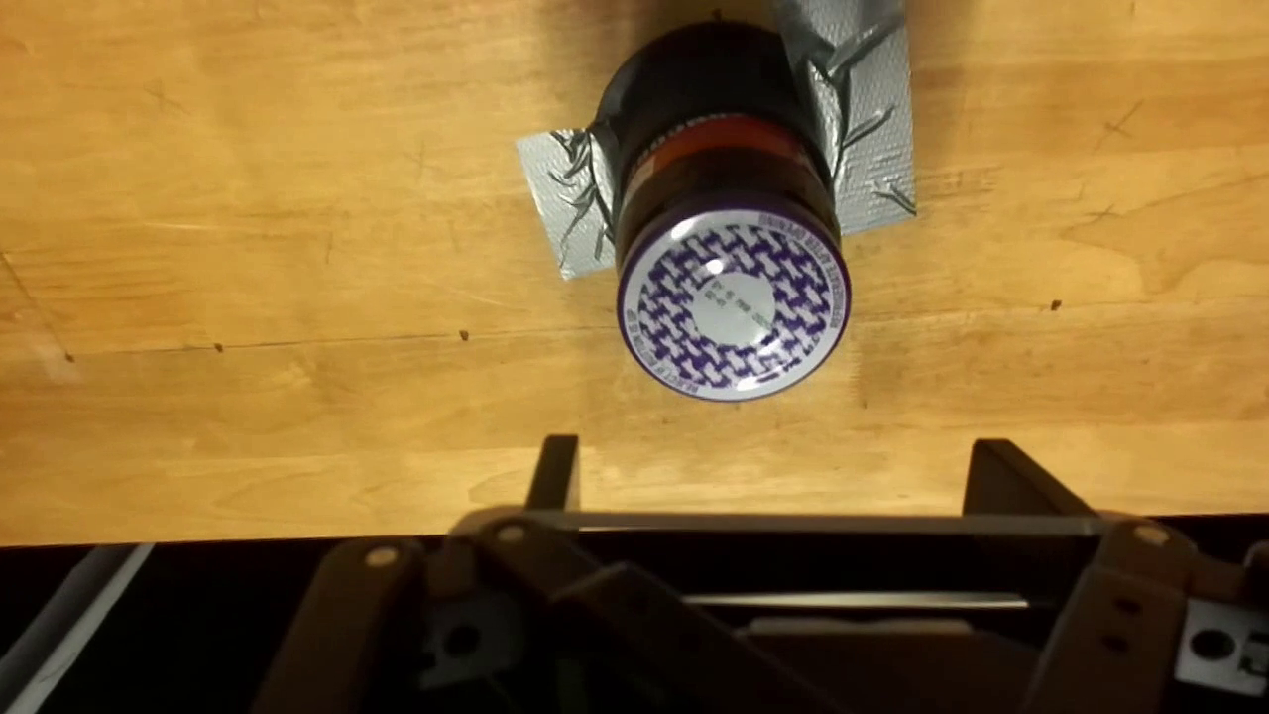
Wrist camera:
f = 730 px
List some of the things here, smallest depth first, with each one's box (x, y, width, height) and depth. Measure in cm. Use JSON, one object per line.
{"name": "jar with purple lid", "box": [593, 23, 258, 379], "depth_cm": 20.2}
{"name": "silver duct tape", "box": [517, 0, 399, 280], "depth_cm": 29.4}

